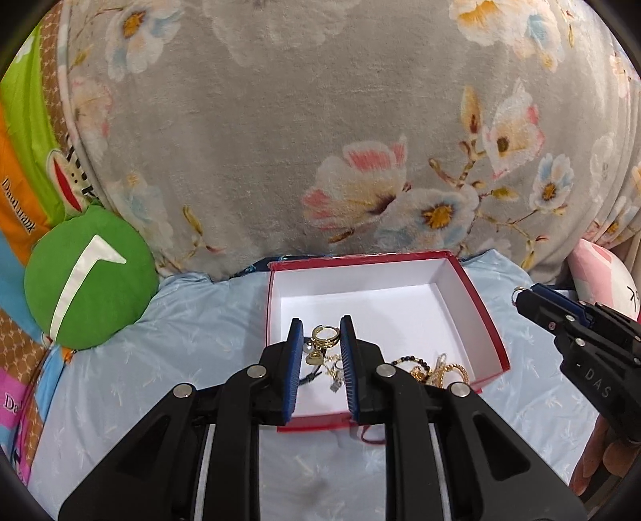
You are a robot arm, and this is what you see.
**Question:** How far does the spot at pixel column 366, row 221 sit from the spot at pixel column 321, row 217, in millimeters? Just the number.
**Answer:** 84

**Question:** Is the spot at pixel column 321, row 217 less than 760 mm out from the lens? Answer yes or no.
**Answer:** Yes

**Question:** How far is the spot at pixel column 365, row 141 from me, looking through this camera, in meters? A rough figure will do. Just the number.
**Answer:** 0.33

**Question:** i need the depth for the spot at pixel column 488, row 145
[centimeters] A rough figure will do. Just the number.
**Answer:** 32

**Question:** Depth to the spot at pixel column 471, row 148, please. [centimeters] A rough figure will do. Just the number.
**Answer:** 33

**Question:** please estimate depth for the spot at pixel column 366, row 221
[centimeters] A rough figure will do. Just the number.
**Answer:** 45

